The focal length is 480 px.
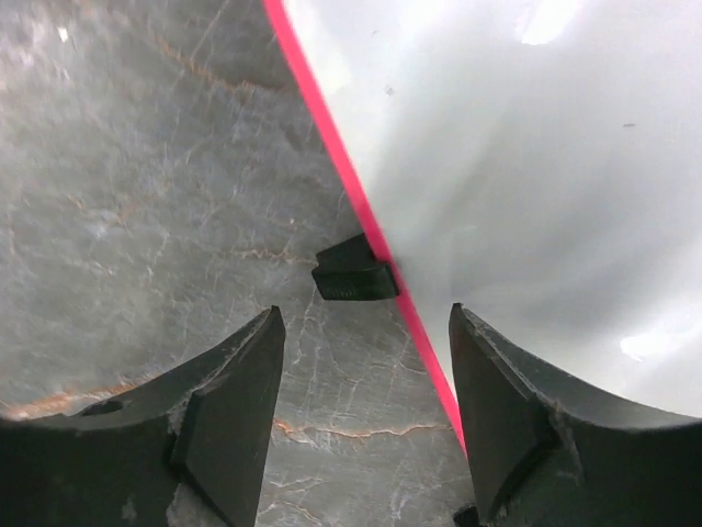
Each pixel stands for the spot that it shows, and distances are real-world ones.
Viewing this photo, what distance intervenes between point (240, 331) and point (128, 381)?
87 mm

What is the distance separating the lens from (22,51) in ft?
0.491

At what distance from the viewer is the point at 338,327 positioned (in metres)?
0.195

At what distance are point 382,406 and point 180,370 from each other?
0.128 metres

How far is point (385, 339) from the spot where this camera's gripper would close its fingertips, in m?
0.054

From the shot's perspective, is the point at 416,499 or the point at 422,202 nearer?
the point at 422,202

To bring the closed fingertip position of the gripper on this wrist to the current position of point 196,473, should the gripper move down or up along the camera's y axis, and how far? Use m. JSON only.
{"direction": "down", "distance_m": 0.017}

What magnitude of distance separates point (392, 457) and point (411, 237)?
0.355 feet

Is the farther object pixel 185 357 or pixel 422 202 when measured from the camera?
pixel 185 357

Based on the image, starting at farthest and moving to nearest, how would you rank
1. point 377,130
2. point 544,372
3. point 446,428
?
point 446,428 > point 377,130 > point 544,372

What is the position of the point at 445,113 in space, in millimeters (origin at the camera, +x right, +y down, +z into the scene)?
(30, -47, 148)

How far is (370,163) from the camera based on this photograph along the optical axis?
0.520ft

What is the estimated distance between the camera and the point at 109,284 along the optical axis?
172mm

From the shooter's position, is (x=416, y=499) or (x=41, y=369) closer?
(x=41, y=369)

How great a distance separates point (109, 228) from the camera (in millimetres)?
167

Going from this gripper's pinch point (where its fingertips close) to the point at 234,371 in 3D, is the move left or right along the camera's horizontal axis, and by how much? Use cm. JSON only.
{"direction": "left", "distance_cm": 2.9}

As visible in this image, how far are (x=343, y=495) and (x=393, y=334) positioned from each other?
8.1 cm

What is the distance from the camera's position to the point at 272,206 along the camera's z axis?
17.7 cm

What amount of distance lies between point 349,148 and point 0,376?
0.147 metres

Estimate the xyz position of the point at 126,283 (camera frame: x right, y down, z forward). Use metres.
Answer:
(-0.080, 0.007, 0.173)

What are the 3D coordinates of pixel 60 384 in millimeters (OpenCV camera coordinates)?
(-106, 45, 178)

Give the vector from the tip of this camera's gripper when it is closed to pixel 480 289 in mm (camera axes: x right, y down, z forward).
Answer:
(44, -7, 29)

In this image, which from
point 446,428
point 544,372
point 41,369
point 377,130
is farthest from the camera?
point 446,428

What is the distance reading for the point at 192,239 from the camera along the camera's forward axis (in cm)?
17.4

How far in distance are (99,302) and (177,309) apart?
2.6cm

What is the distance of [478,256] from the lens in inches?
6.74

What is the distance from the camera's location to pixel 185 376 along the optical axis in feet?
0.304
